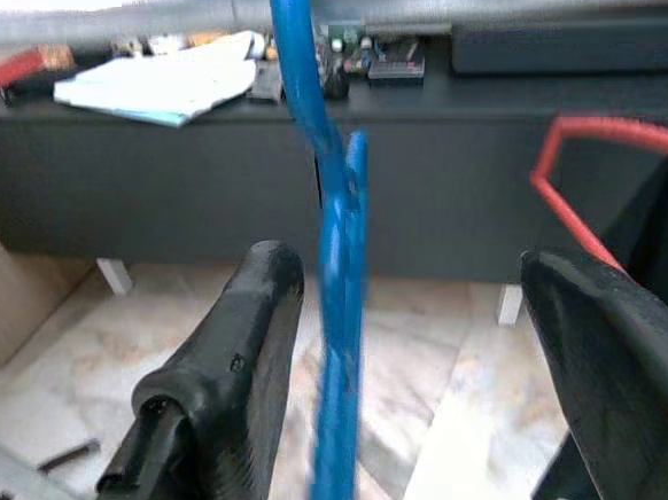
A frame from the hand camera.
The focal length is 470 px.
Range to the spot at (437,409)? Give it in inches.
approx. 35.9 in
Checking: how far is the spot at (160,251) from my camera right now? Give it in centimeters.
approx. 94.5 cm
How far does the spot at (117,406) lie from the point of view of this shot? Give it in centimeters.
approx. 96.4 cm
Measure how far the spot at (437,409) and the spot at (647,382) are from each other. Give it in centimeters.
approx. 91.6 cm
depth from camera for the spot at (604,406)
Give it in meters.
approx. 0.072 m
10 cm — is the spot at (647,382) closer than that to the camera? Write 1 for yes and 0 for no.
1
